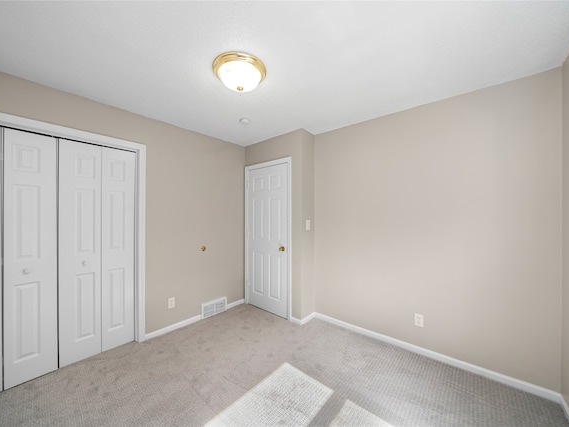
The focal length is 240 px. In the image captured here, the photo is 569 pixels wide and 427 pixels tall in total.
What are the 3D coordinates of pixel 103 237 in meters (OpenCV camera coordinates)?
(-1.79, 0.24, 2.28)

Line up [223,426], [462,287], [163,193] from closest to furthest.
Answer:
[223,426]
[462,287]
[163,193]

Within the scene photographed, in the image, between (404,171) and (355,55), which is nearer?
(355,55)

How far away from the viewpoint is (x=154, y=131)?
260cm

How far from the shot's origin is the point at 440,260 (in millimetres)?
2252

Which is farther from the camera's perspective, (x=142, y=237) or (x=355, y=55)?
(x=142, y=237)

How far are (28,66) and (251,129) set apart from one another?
76.0 inches

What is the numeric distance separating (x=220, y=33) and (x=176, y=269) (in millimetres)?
2404

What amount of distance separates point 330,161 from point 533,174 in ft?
5.84

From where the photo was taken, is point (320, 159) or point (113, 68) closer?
point (113, 68)

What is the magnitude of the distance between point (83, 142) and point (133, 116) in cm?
54

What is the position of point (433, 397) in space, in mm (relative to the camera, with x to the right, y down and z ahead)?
(1107, 1374, 1816)

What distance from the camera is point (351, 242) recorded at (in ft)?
9.29

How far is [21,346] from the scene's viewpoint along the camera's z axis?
1827 millimetres

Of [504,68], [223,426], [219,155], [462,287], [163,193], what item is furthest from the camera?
[219,155]

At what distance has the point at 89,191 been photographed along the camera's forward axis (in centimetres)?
218

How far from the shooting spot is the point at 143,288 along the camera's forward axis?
249 cm

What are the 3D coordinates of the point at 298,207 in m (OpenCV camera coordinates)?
(0.17, -0.08, 2.98)

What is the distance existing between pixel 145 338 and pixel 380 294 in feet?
8.45

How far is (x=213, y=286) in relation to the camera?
3182 mm

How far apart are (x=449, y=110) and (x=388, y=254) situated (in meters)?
1.47

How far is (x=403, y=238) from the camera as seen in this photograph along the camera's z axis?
2.46 m

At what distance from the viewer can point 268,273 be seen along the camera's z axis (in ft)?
10.9
